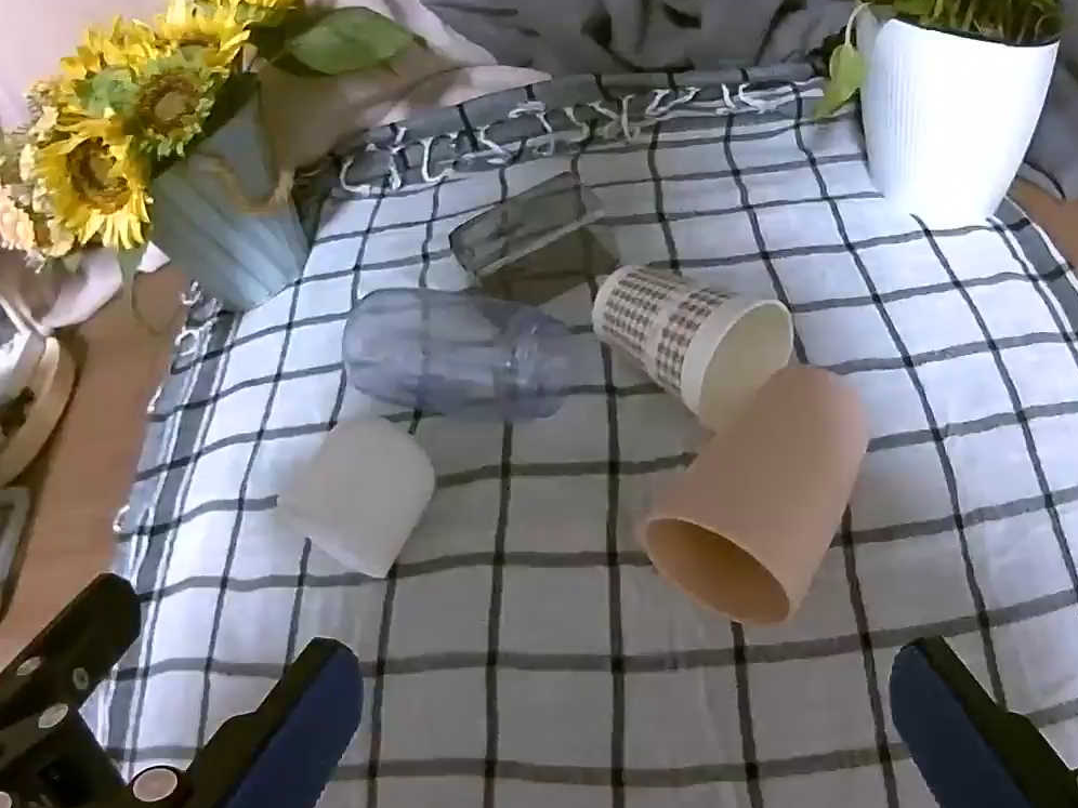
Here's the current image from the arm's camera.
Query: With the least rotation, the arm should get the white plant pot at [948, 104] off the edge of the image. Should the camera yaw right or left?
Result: left
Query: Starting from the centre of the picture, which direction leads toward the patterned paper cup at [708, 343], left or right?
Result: right
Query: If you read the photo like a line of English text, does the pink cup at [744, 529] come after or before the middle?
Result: after
